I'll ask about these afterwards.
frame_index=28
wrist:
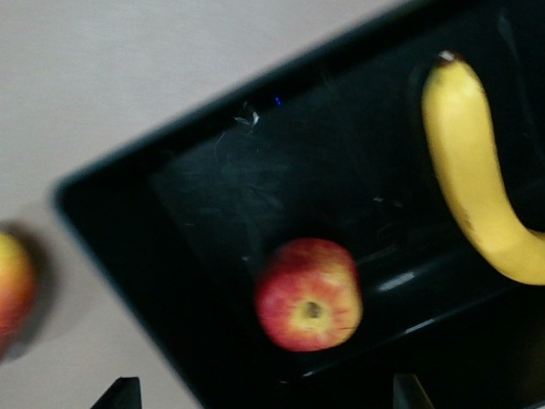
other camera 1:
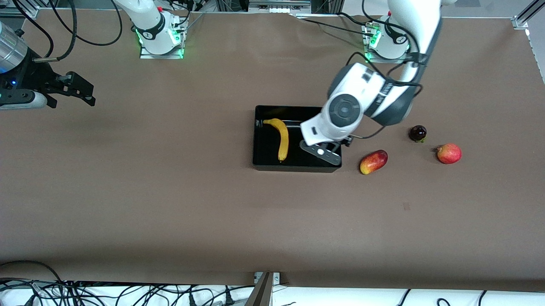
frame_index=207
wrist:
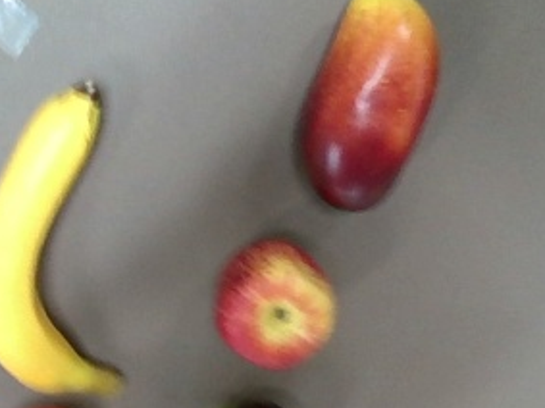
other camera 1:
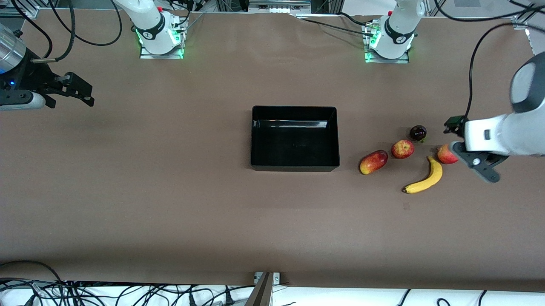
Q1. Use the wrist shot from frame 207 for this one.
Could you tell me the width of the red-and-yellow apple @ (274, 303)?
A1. Roughly 2.6 in

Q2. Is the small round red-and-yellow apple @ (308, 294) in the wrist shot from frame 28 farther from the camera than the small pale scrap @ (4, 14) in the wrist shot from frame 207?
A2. Nope

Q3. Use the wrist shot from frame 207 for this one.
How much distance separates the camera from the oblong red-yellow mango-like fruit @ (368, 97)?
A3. Roughly 15.3 in

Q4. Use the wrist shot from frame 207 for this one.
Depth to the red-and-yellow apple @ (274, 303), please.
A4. Roughly 16.5 in

